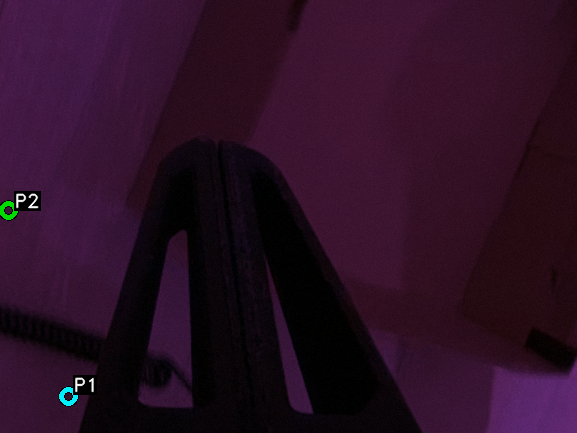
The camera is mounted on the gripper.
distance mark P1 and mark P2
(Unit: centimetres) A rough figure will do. 15
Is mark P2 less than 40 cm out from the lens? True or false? False
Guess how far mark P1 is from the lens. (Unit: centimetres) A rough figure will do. 59
